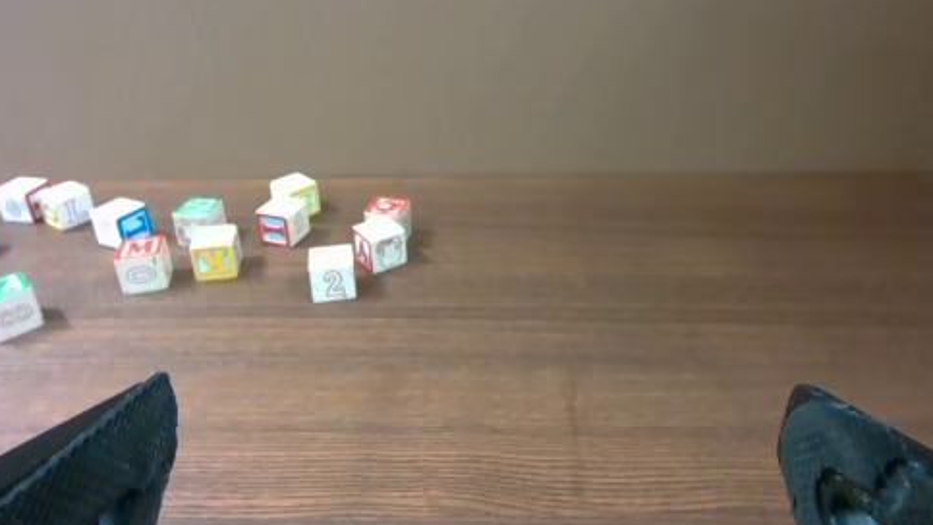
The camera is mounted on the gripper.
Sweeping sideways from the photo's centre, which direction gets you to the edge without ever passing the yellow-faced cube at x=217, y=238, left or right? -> right
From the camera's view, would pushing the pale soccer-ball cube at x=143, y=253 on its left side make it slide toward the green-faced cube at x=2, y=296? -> no
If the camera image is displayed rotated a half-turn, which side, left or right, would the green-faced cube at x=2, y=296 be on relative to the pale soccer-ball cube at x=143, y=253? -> right
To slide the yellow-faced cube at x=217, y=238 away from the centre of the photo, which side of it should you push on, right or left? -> right
